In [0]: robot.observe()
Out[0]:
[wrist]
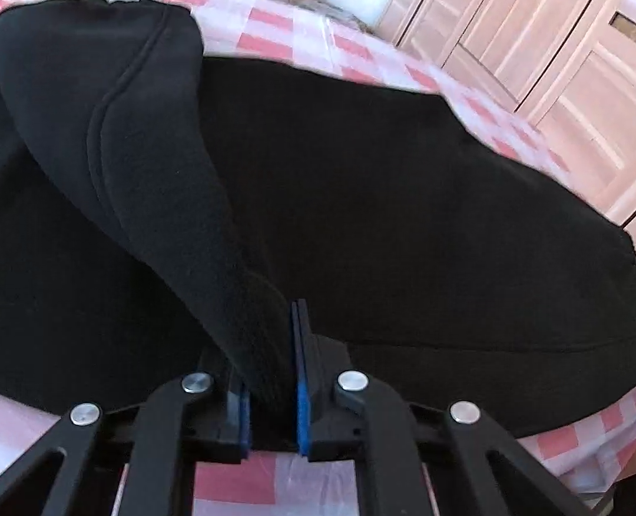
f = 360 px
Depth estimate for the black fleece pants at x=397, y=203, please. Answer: 225 mm from the camera.
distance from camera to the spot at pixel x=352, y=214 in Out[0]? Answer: 203 mm from the camera.
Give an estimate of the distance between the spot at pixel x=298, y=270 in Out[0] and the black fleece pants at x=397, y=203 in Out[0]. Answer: Roughly 89 mm in a straight line.
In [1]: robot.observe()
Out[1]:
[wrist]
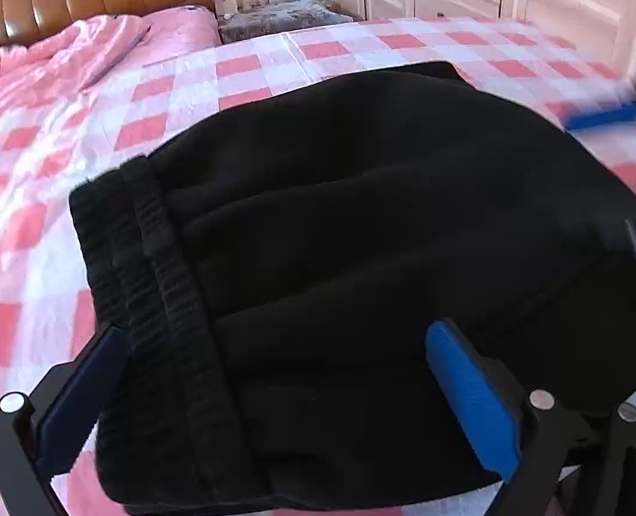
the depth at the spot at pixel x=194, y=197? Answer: That's 155 mm.
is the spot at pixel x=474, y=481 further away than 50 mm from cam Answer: Yes
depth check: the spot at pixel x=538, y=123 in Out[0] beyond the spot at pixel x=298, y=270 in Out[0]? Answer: Yes
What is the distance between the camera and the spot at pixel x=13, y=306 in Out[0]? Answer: 100 mm from the camera.
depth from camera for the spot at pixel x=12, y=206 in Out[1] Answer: Estimated at 275 mm.
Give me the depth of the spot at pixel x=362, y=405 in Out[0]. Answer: About 73 mm.
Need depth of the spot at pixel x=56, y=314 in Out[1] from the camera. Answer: 196 mm.
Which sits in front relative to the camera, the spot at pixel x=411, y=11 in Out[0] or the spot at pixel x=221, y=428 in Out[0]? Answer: Pretty sure it's the spot at pixel x=221, y=428 in Out[0].
